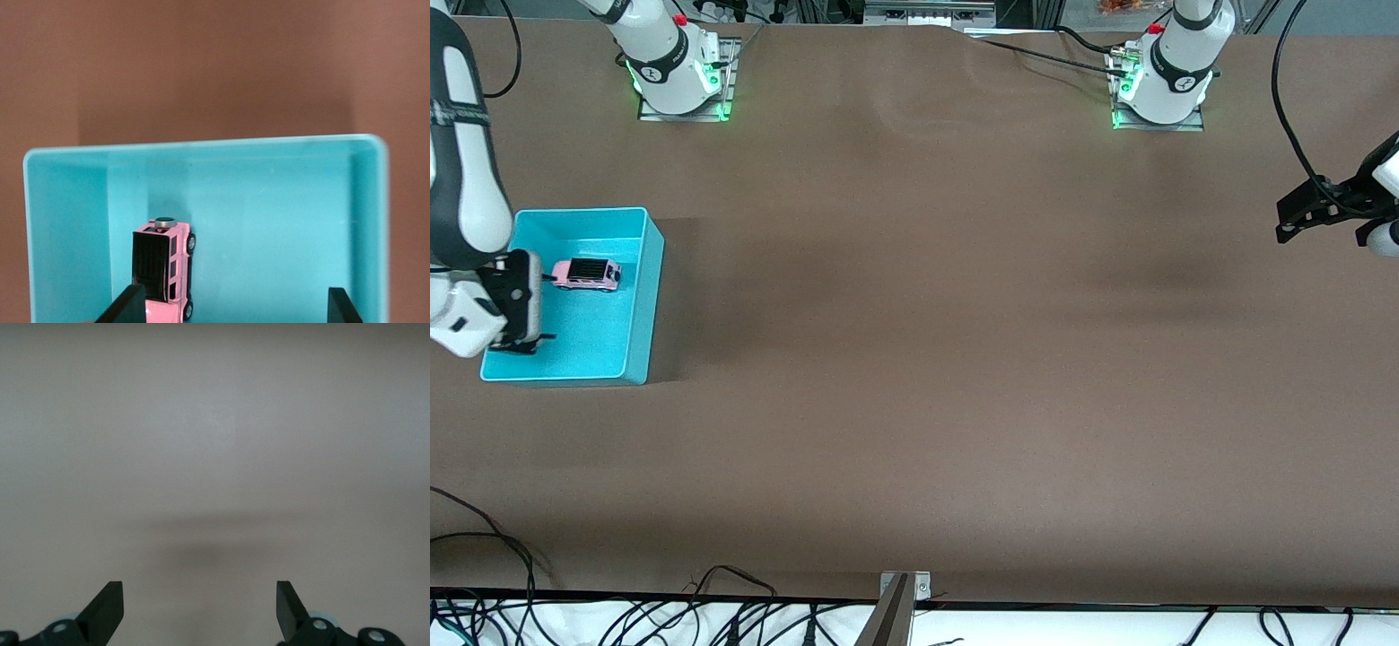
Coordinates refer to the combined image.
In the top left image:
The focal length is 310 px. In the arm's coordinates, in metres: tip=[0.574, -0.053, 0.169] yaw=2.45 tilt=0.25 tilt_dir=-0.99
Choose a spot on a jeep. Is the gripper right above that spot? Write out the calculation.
Jeep: at (164, 274)
Going straight down, the gripper lands at: (287, 228)
Error right in the image ≈ -0.110 m
Error up in the image ≈ -0.035 m
Image right, in the arm's axes = (cos(yaw), sin(yaw)) = (cos(2.45), sin(2.45)) = (-0.770, 0.638)
Image up, in the arm's axes = (-sin(yaw), cos(yaw)) = (-0.638, -0.770)
Move = error right × image right + error up × image up = -0.110 × (-0.770, 0.638) + (-0.035) × (-0.638, -0.770) = (0.107, -0.043) m
Goal = tip + move = (0.574, -0.053) + (0.107, -0.043) = (0.681, -0.096) m
Length of the move = √(0.107² + (-0.043)²) = 0.115 m
Lined up (within 0.02 m)? 0.115 ≥ 0.02, so no
